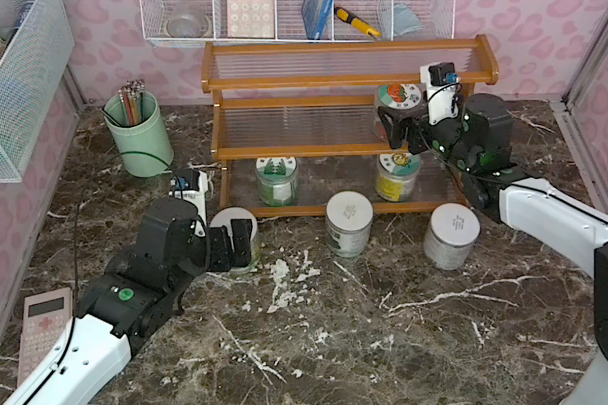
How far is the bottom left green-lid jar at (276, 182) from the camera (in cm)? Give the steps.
True span ≈ 10.6 cm
Edges: (276, 156), (276, 208)
Span in pixels = 208 − 156 = 52 px
Focal length ≈ 520 px
Depth = focal length × true span ÷ span in pixels = 520 × 10.6 ÷ 52 = 106.0 cm
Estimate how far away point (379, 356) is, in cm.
85.6
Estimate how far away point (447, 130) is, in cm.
79.2
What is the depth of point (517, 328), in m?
0.886
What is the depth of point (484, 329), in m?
0.883
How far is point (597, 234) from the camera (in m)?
0.532
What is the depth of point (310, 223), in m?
1.024
